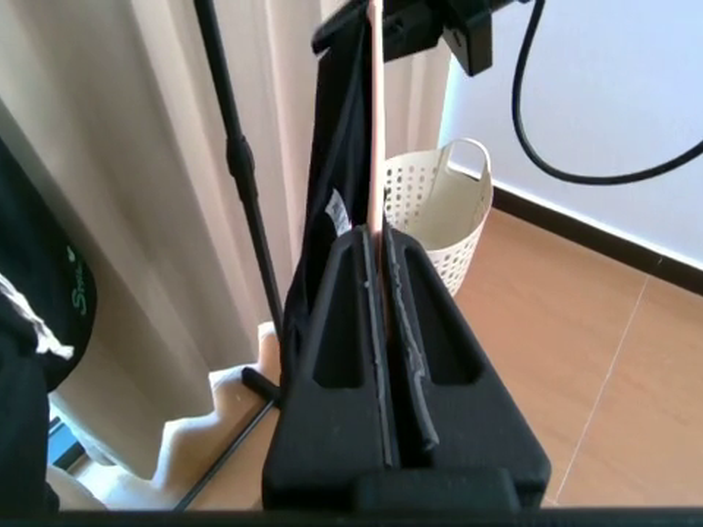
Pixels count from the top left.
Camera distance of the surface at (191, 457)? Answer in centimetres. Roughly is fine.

115 cm

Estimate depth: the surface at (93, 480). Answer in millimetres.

1110 mm

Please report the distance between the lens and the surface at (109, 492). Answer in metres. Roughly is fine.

1.10 m

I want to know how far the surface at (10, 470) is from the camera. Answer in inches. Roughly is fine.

16 in

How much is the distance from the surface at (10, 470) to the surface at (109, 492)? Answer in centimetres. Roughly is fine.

83 cm

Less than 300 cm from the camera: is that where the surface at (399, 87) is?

yep

